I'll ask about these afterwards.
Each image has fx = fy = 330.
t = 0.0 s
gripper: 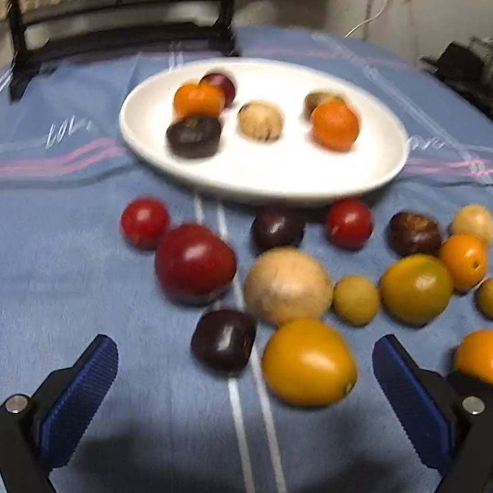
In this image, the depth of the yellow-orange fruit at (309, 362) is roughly 12 cm.
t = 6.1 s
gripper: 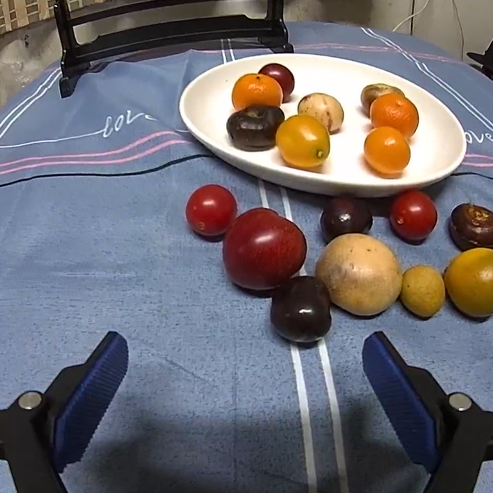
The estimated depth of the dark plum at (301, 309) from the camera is 14 cm.
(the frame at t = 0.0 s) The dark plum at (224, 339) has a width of 3 cm.
